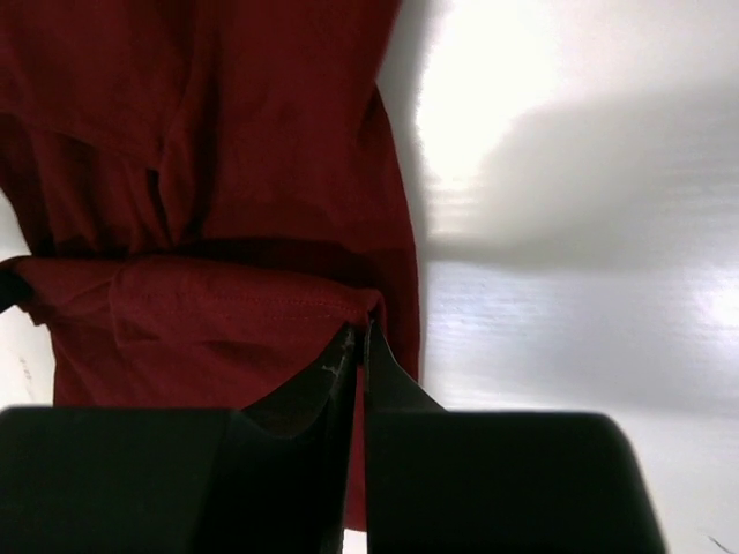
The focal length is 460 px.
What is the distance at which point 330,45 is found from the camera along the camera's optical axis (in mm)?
139

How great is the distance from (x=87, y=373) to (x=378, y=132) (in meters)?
0.202

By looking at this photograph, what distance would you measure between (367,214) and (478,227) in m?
0.039

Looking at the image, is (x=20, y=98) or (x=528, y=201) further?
(x=20, y=98)

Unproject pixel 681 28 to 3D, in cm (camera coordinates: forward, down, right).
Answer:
(11.7, -6.4, 7.9)

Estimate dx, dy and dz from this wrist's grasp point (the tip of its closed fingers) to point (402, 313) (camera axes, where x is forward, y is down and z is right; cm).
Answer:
(2.0, -0.4, 1.4)

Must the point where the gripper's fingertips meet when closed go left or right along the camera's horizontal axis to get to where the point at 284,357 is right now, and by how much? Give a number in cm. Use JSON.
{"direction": "left", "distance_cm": 3.2}

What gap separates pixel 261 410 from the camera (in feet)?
0.254

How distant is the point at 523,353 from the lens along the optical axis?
171mm

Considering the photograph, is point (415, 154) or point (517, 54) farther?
point (415, 154)

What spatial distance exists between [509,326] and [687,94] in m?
0.090

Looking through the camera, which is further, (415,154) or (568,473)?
(415,154)

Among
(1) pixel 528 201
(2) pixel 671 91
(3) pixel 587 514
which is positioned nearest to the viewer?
(3) pixel 587 514

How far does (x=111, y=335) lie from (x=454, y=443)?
24.4 centimetres

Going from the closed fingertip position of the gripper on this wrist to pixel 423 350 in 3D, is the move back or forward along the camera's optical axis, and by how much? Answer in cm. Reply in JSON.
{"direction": "forward", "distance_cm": 3.8}

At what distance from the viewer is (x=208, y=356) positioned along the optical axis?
0.199 m

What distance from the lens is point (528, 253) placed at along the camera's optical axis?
0.155 metres

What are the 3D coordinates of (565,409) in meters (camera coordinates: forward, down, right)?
(0.174, 0.052, 0.072)

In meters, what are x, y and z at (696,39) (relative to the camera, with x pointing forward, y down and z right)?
(0.116, -0.061, 0.082)

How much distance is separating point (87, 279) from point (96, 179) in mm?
47

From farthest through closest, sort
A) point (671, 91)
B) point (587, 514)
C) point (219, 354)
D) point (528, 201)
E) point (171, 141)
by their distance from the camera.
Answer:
point (219, 354) > point (171, 141) > point (528, 201) > point (671, 91) > point (587, 514)

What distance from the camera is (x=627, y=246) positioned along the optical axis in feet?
0.467

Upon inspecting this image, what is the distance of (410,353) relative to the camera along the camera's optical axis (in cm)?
17.5

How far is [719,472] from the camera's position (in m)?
0.162

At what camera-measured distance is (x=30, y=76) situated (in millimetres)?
185

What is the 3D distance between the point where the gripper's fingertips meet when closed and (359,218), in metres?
0.040

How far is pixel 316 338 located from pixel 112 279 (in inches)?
3.83
